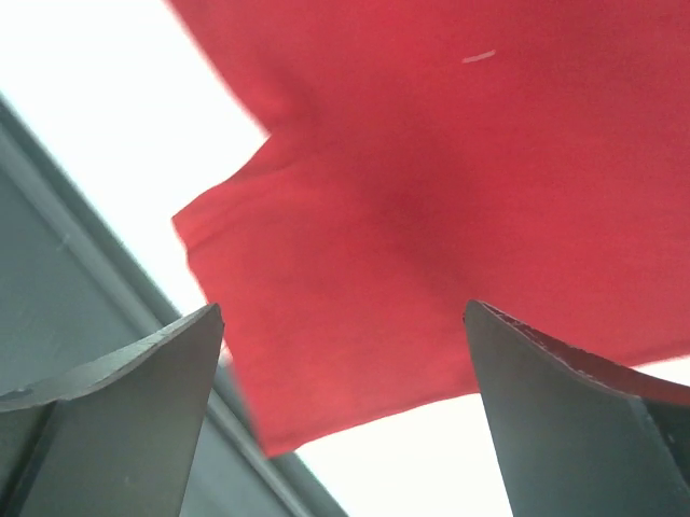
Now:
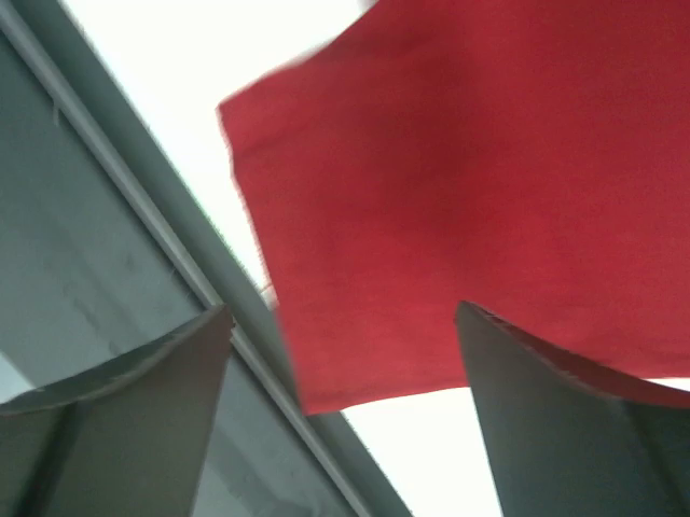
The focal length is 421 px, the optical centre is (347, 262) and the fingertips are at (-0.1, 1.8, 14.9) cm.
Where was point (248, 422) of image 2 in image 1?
[223, 476]
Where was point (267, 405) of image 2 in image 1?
[238, 457]
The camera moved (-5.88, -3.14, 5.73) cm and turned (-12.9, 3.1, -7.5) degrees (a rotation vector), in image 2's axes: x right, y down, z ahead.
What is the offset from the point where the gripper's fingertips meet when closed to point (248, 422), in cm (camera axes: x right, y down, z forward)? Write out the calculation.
Match in image 1: (223, 476)
Lens distortion: small
Corrected for the turn = (223, 476) rotated by (12.9, -3.1, 7.5) degrees = (189, 352)
Parallax in y = 352 - 422 = -70 px
Pixels from centre = 352 - 262 = 90 px
Depth = (focal length · move down - pixels from centre · move ahead) / parallax = (421 · (-3.14) - 90 · 5.73) / (-70) = (-1321.94 - 515.7) / (-70) = -1837.64 / (-70) = 26.3 cm
Right of the camera = (x - centre x) · depth / focal length = (248 - 347) · 26.3 / 421 = -6.2 cm
Down from the camera = (y - centre y) · depth / focal length = (422 - 262) · 26.3 / 421 = 10.0 cm
From the fingertips = (right, down, depth) - fingertips = (-6.2, 10.0, 26.3) - (-0.1, 1.8, 14.9) = (-6.1, 8.2, 11.4) cm
Between the fingers? no
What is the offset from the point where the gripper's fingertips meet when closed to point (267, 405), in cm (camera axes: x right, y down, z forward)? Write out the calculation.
Match in image 1: (238, 457)
Lens distortion: small
Corrected for the turn = (238, 457) rotated by (12.9, -3.1, 7.5) degrees = (204, 338)
Parallax in y = 338 - 405 = -67 px
Pixels from centre = 338 - 262 = 76 px
Depth = (focal length · move down - pixels from centre · move ahead) / parallax = (421 · (-3.14) - 76 · 5.73) / (-67) = (-1321.94 - 435.48) / (-67) = -1757.42 / (-67) = 26.2 cm
Right of the camera = (x - centre x) · depth / focal length = (267 - 347) · 26.2 / 421 = -5.0 cm
Down from the camera = (y - centre y) · depth / focal length = (405 - 262) · 26.2 / 421 = 8.9 cm
From the fingertips = (right, down, depth) - fingertips = (-5.0, 8.9, 26.2) - (-0.1, 1.8, 14.9) = (-4.9, 7.1, 11.3) cm
Between the fingers? no
